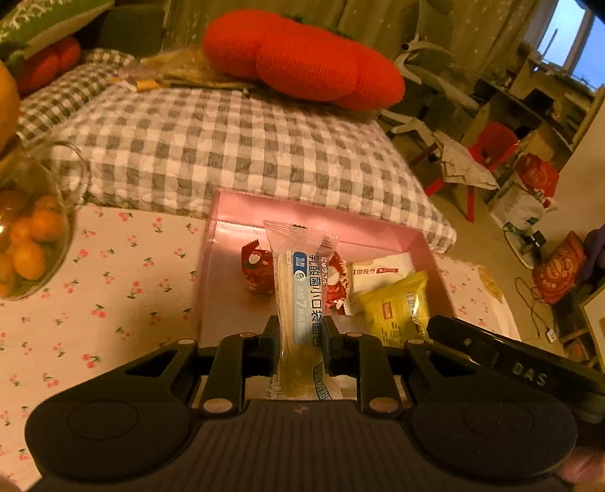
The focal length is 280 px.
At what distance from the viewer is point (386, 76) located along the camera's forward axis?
37.2 centimetres

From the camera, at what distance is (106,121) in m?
0.246

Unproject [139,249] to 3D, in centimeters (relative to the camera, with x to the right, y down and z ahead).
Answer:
(-16.1, -0.8, 25.1)

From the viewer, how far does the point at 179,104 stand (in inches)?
12.15

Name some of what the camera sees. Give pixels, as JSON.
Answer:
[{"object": "clear bread packet", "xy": [303, 288]}]

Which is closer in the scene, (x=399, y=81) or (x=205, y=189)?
(x=205, y=189)

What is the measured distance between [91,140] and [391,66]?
0.479 meters

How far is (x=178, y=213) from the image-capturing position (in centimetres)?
29.4

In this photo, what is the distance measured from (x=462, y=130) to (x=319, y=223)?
214.6 cm

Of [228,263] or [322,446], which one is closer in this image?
[322,446]

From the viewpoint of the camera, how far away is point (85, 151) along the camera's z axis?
0.227 metres

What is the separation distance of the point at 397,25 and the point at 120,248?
6.650 ft

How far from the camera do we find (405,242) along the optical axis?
35.0cm

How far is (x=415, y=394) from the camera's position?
7.0 centimetres

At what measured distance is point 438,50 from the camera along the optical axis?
1.142 meters

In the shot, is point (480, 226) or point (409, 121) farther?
point (409, 121)

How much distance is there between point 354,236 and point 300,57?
9.75 inches

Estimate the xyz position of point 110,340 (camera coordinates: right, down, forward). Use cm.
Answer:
(-15.9, 7.0, 19.0)
